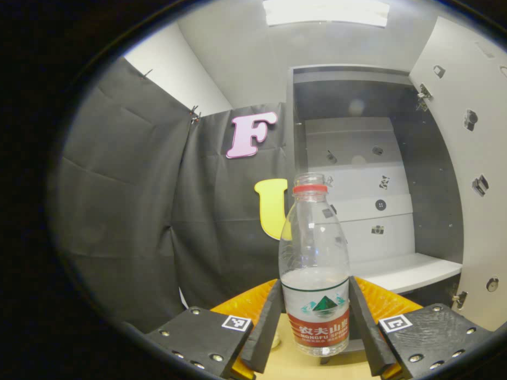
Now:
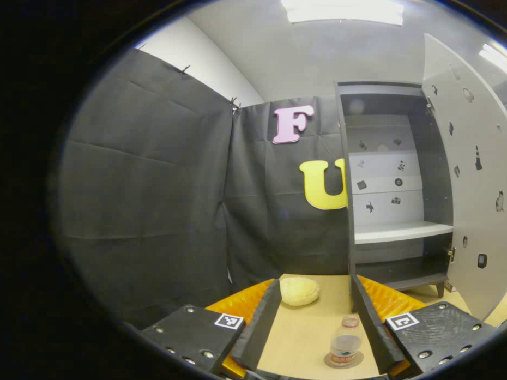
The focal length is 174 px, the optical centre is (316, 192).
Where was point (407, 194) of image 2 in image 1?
[392, 221]
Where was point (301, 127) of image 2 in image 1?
[260, 138]
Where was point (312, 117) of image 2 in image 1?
[274, 126]
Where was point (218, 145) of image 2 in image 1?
[170, 160]
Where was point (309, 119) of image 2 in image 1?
[270, 128]
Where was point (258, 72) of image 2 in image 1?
[231, 82]
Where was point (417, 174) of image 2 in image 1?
[405, 193]
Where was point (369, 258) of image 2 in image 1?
hidden
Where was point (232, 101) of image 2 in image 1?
[193, 109]
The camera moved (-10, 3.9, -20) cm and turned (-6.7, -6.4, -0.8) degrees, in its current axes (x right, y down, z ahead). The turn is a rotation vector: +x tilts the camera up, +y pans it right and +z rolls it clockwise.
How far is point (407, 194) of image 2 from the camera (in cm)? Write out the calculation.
Match in image 1: (392, 221)
Lens distortion: too large to triangulate
Depth by eye ≈ 71.5 cm
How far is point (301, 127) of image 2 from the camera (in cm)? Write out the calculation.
Match in image 1: (260, 138)
Lens distortion: too large to triangulate
Depth by eye ≈ 102.8 cm
